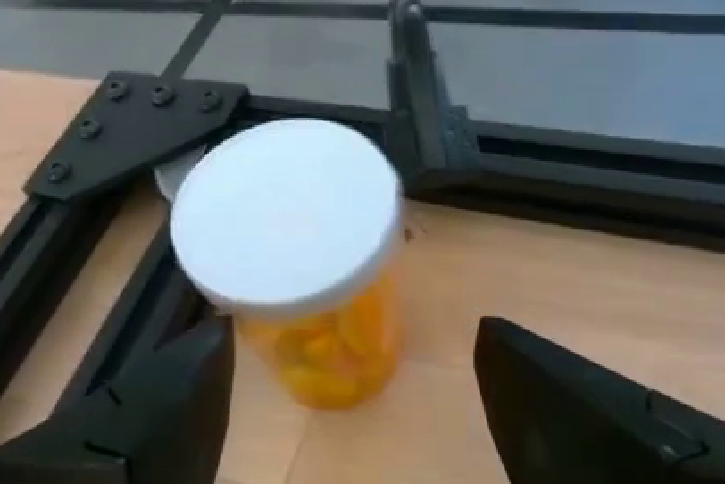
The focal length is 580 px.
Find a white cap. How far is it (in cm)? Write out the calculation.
Location: (288, 199)
Opposite edges: (172, 218), (399, 218)
Span in the image = 399 - 172 = 227 px
Real span ~ 4.5 cm
Distance from the camera = focal length * real span / span in the image = 580 * 4.5 / 227 = 11.5 cm
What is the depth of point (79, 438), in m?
0.063
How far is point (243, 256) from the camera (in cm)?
10.9
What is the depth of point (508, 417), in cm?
9.3
